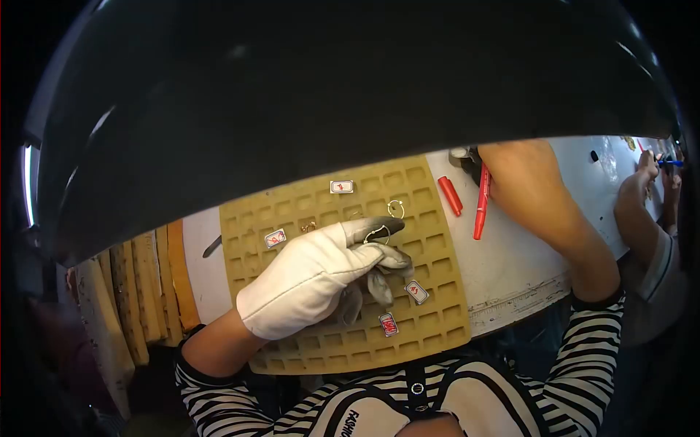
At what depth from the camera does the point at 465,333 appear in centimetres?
18.9

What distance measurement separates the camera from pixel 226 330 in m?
0.153

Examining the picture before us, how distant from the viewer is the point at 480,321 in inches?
7.97

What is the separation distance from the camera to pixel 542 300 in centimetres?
19.0

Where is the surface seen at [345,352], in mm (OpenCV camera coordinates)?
(-8, 137, 202)

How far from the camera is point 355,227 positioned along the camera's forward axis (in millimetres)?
166

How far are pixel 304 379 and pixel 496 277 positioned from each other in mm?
479

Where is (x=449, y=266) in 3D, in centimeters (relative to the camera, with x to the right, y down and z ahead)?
(9.7, 4.8, 20.8)

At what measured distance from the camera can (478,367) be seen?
0.180 m

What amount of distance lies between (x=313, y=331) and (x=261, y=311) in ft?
0.314

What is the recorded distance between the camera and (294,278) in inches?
5.57

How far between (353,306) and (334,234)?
0.197 feet

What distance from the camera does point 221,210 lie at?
0.251 m

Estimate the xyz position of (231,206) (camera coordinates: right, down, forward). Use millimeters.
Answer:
(-153, -16, 251)

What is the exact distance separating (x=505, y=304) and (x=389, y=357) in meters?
0.144

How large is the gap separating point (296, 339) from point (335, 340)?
44 mm

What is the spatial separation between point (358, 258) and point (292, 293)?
0.051 metres

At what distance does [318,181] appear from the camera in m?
0.244
